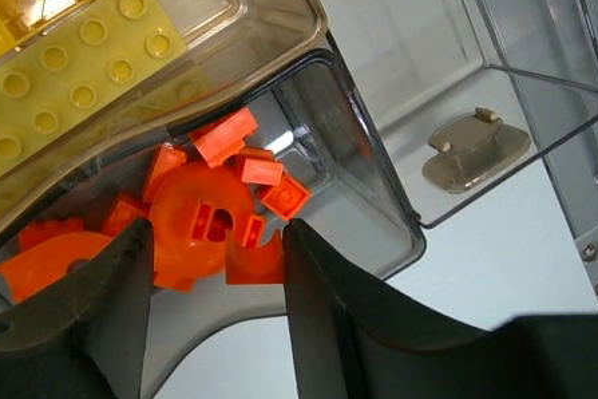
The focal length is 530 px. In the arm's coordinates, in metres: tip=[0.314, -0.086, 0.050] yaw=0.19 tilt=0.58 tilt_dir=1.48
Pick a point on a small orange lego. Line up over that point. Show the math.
Small orange lego: pixel (169, 158)
Going straight down, the gripper lands at: (217, 230)
Gap right in the picture ≈ -0.008 m
Gap up in the picture ≈ 0.005 m
Picture right, in the arm's axes = (cos(yaw), sin(yaw)) = (cos(0.19), sin(0.19)) = (0.982, 0.189)
Picture up, in the arm's axes = (-sin(yaw), cos(yaw)) = (-0.189, 0.982)
Move = gap right × picture right + gap up × picture up = -0.008 × (0.982, 0.189) + 0.005 × (-0.189, 0.982) = (-0.009, 0.003) m
New position = tip + move = (0.314, -0.086) + (-0.009, 0.003) = (0.305, -0.083) m
Distance to move = √((-0.009)² + 0.003²) = 0.009 m
Already lined up (within 0.02 m)? 0.009 < 0.02, so yes
